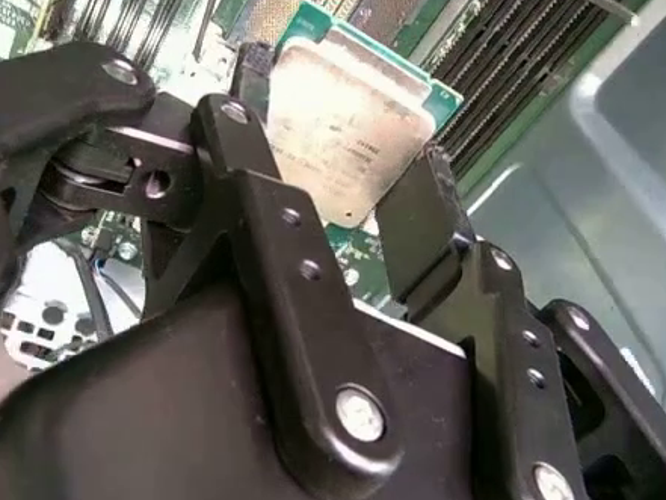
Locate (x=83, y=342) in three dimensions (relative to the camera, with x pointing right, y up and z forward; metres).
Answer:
(-0.128, -0.048, 0.300)

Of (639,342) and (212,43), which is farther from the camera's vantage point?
(212,43)

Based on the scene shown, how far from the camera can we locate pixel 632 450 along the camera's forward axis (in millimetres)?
108

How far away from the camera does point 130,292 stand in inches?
11.69

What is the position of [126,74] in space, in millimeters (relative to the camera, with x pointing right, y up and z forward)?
(-37, 32, 106)

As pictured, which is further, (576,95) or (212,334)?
(576,95)

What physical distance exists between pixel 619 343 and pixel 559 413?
0.091 metres

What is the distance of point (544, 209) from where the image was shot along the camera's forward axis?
0.715 ft

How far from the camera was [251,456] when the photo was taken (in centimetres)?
6.4

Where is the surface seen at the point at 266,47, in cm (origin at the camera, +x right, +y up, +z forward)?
(-1.6, 4.7, 14.0)

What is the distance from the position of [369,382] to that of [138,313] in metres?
0.253

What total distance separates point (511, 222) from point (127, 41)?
0.501 ft

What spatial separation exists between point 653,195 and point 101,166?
0.512 feet

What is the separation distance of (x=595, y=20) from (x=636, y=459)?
163 mm

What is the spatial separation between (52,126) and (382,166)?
0.301 ft

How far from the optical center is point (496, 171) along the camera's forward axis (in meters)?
0.247

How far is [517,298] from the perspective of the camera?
0.378ft

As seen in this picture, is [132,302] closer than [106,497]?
No

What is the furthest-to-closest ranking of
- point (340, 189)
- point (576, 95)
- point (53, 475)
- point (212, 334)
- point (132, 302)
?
point (132, 302) > point (576, 95) > point (340, 189) > point (212, 334) > point (53, 475)

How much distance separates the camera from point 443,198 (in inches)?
5.68

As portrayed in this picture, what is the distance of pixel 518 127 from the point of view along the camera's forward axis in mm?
238

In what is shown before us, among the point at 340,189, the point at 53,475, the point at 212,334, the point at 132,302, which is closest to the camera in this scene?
the point at 53,475

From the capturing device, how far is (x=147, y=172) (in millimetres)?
107
